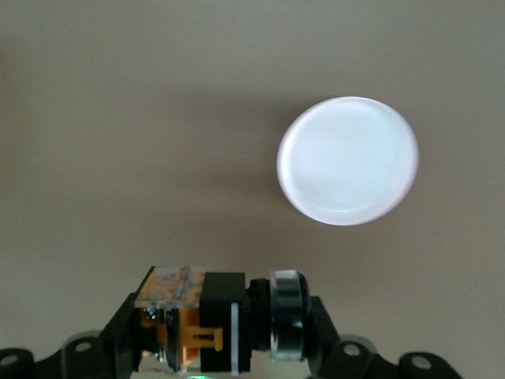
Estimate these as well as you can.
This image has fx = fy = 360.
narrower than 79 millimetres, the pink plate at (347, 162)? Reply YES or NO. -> NO
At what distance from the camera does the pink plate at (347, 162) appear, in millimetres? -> 509 millimetres
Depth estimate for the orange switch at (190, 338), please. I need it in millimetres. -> 127 millimetres
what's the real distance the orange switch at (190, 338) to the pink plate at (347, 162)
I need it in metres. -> 0.421 metres
